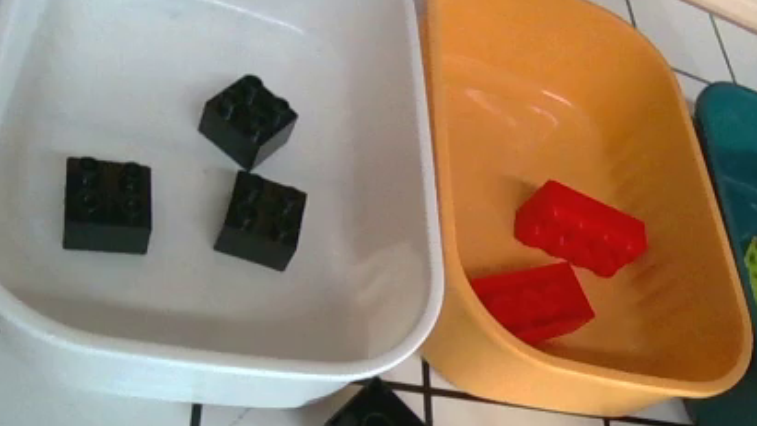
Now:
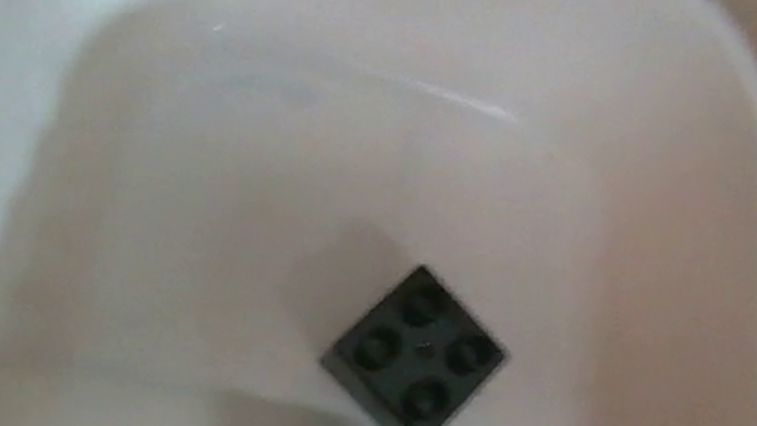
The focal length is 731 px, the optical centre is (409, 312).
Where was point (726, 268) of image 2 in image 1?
[394, 57]
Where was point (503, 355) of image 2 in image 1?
[297, 115]
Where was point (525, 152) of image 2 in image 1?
[302, 45]
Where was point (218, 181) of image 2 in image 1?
[134, 46]
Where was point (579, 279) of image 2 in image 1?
[337, 103]
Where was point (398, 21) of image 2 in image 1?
out of view
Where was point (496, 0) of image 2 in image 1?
out of view
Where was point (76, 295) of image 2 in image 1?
[64, 88]
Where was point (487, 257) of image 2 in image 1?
[285, 91]
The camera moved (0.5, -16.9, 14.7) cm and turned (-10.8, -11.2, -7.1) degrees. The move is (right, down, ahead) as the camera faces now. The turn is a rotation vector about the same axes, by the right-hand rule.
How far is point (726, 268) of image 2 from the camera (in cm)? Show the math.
Match in image 1: (394, 57)
Lens distortion: small
Corrected for the turn = (394, 57) rotated by (10.8, 11.2, 7.1) degrees = (588, -108)
Shift in y = -108 - 268 = -376 px
Pixels from centre = -108 - 312 = -420 px
Depth = (focal length * move down - pixels from centre * move ahead) / shift = (731 * (-16.9) - (-420) * 14.7) / (-376) = (-12353.9 - (-6174)) / (-376) = -6179.9 / (-376) = 16.4 cm
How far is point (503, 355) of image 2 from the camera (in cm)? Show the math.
Match in image 1: (297, 115)
Lens distortion: small
Corrected for the turn = (297, 115) rotated by (10.8, 11.2, 7.1) degrees = (474, -45)
Shift in y = -45 - 355 = -400 px
Pixels from centre = -45 - 312 = -357 px
Depth = (focal length * move down - pixels from centre * move ahead) / shift = (731 * (-16.9) - (-357) * 14.7) / (-400) = (-12353.9 - (-5247.9)) / (-400) = -7106 / (-400) = 17.8 cm
